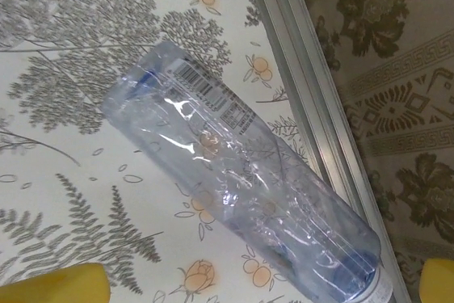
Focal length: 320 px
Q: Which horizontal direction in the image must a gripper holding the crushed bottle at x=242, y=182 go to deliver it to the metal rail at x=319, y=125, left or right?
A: right
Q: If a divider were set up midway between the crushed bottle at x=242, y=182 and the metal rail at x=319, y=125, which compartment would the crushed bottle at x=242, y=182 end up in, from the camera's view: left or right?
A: left
